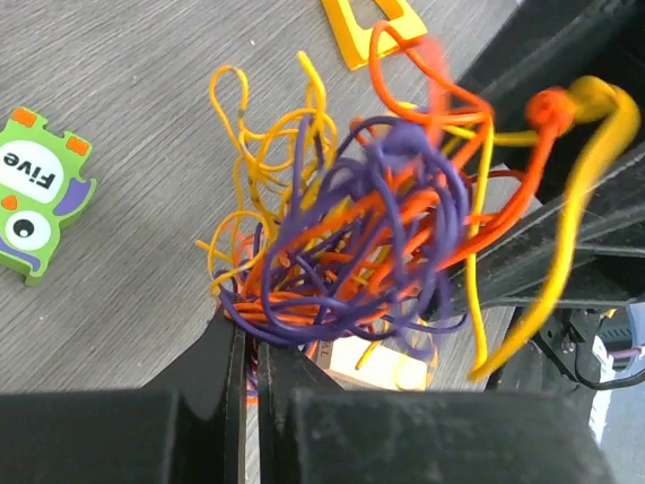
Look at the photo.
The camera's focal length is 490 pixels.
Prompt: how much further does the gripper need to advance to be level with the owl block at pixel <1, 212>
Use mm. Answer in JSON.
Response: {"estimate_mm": 63}

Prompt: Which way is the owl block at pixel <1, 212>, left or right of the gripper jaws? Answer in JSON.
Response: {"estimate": "left"}

